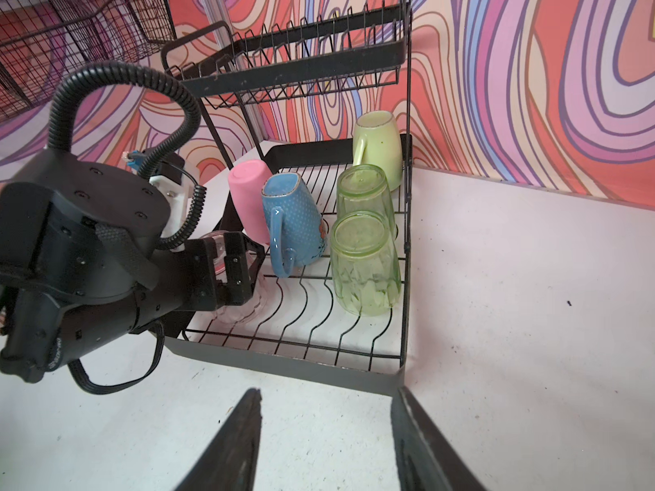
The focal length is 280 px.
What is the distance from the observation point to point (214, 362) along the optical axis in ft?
1.030

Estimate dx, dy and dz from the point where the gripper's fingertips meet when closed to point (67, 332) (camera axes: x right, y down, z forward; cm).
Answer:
(-15.4, -0.1, 6.8)

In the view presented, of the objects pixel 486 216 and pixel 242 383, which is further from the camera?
pixel 486 216

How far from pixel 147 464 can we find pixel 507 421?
35.6 centimetres

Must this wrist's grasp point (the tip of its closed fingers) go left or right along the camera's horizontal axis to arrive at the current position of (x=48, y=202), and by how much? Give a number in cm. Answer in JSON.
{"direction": "left", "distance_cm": 13.2}

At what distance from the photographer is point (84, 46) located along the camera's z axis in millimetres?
470

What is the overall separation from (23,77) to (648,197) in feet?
3.137

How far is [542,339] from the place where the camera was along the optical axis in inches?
11.47

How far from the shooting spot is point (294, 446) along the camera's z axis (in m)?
0.268

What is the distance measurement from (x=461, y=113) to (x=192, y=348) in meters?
0.526

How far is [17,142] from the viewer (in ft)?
1.504

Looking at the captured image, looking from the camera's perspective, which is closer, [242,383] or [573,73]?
[242,383]

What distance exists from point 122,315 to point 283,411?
18.3 cm

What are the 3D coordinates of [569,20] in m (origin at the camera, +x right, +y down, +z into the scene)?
(0.299, -0.261, 0.347)

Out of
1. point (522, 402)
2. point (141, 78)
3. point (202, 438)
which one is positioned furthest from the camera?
point (202, 438)

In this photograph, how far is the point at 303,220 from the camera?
35.0 centimetres

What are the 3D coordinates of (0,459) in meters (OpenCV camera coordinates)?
(-0.385, 0.236, 0.312)

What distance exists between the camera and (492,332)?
0.306m

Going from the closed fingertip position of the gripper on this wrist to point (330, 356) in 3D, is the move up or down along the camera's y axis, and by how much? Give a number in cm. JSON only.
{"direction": "down", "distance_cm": 6.4}

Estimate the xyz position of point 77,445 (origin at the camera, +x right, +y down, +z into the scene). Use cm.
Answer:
(-28.5, 21.4, 30.7)

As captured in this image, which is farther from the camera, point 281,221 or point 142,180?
point 281,221

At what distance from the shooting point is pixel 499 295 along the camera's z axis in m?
0.333

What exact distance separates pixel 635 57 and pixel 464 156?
218 mm

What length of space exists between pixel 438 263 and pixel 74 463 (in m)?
0.481

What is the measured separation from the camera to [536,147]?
1.453 feet

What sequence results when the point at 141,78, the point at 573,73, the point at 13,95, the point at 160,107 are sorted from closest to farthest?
the point at 141,78, the point at 573,73, the point at 13,95, the point at 160,107

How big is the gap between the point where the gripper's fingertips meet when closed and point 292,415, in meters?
0.228
